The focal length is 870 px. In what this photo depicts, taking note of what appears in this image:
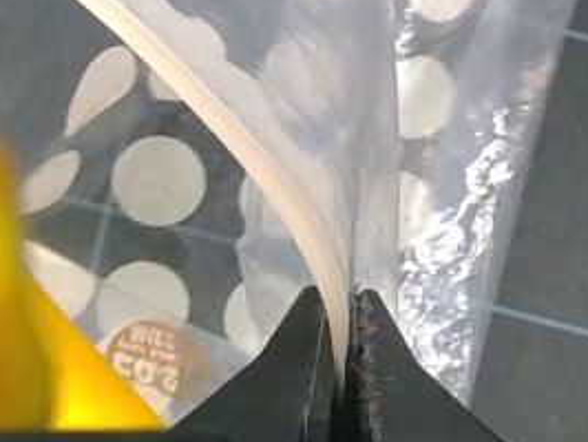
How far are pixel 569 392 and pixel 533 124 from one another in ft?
0.347

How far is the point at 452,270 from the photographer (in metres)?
0.328

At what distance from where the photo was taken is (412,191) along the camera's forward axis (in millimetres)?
322

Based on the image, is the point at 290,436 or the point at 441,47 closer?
the point at 290,436

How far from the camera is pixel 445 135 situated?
320 mm

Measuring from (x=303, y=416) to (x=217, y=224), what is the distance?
23.8 cm

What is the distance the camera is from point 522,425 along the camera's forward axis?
13.29 inches

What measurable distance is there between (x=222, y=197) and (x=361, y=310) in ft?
0.651

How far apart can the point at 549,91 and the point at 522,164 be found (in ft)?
0.096

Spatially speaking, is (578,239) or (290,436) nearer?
(290,436)

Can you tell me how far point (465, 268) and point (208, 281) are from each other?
0.097 metres

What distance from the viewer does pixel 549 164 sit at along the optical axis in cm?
32.4

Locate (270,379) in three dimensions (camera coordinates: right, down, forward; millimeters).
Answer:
(-2, 18, 100)

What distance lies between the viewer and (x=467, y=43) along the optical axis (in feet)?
1.040

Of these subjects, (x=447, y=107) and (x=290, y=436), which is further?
(x=447, y=107)

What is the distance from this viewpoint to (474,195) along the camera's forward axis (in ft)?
1.064

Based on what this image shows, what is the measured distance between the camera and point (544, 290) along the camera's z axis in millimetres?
330

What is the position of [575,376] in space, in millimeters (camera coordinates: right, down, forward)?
(110, 61, 333)

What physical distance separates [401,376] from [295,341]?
0.057 feet

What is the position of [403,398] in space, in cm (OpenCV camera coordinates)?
(1.2, 1.9, 9.4)

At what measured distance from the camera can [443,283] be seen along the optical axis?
328 mm
